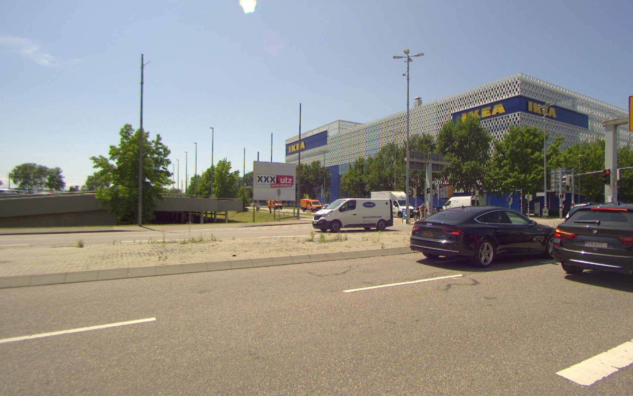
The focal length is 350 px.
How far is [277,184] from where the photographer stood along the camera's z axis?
1608 inches

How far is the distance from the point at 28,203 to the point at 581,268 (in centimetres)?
3523

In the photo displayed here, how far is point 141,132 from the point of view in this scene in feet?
96.8

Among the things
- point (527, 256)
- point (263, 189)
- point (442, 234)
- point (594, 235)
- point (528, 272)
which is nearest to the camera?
point (594, 235)

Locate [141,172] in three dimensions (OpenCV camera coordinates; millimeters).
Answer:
(-13756, -1942, 28067)

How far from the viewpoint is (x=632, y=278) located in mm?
6551

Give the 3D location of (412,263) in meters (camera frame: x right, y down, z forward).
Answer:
(2.28, 1.49, 8.25)

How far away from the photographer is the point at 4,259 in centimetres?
777

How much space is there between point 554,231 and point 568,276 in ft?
2.89

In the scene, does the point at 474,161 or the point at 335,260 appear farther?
the point at 474,161

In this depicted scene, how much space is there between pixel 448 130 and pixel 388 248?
67.9 m

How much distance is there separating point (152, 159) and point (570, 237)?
3008 cm

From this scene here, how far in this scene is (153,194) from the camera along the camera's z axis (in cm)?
3243

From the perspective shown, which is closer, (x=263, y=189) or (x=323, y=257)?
(x=323, y=257)

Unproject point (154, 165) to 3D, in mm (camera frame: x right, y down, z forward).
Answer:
(-13610, -2615, 30088)

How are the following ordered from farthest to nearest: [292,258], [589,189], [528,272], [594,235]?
[589,189] > [292,258] > [528,272] > [594,235]

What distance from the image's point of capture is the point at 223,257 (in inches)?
316

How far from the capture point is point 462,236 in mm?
7789

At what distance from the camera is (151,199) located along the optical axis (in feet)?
106

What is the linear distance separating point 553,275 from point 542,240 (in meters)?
0.70

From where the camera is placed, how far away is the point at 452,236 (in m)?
7.80

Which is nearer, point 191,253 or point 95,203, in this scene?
point 191,253

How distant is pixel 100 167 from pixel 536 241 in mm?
29428
